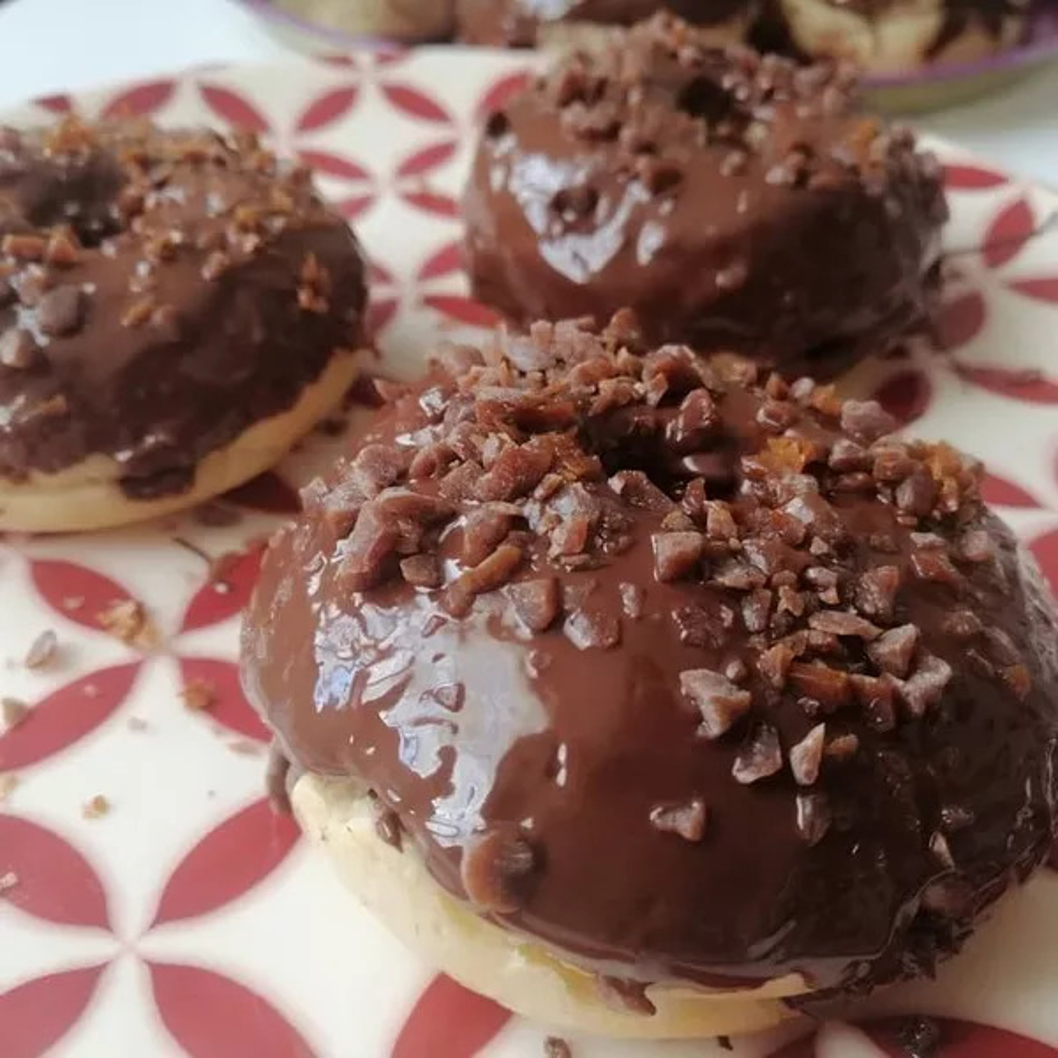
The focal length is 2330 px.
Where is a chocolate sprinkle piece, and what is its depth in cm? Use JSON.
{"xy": [715, 700], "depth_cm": 22.9}
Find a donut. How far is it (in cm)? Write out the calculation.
Location: (707, 203)
Edges: (475, 164), (937, 245)
Size in the image = sqrt((937 - 475)^2 + (245 - 164)^2) = 469 px
True size: about 6.6 cm
Depth = focal length * true size / size in the image = 2330 * 6.6 / 469 = 32.8 cm
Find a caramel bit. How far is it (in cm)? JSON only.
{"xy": [498, 870], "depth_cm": 22.8}
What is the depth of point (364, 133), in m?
0.405
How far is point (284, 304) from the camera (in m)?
0.321
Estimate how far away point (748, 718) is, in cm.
23.2
